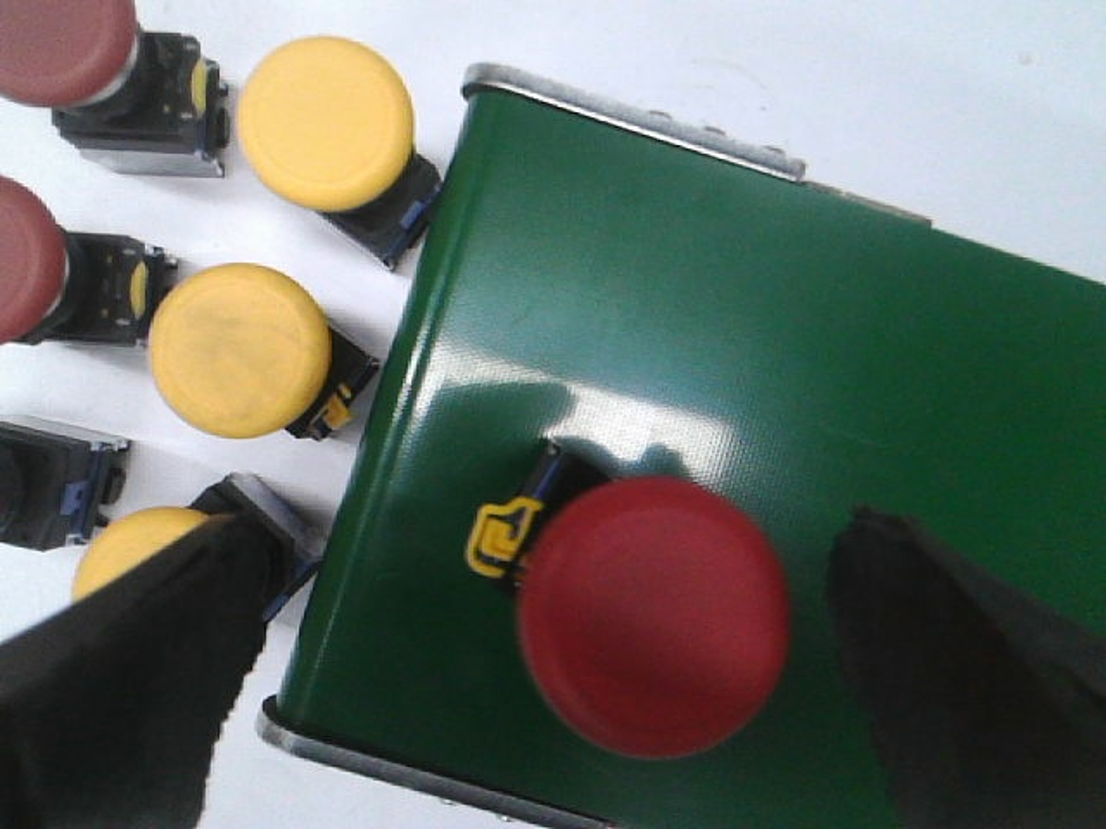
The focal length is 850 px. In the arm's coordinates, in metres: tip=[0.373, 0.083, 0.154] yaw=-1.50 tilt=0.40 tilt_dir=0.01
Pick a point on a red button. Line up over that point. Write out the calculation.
Red button: pixel (650, 613)
Spot straight below the gripper: (543, 584)
Gap right in the picture ≈ 0.018 m
Gap up in the picture ≈ -0.003 m
Picture right, in the arm's axes = (cos(yaw), sin(yaw)) = (cos(-1.50), sin(-1.50)) = (0.071, -0.997)
Picture up, in the arm's axes = (-sin(yaw), cos(yaw)) = (0.997, 0.071)
Move = gap right × picture right + gap up × picture up = 0.018 × (0.071, -0.997) + (-0.003) × (0.997, 0.071) = (-0.002, -0.018) m
New position = tip + move = (0.373, 0.083) + (-0.002, -0.018) = (0.371, 0.065) m
Distance to move = √((-0.002)² + (-0.018)²) = 0.018 m
Lined up before moving (within 0.02 m)? 0.018 < 0.02, so yes
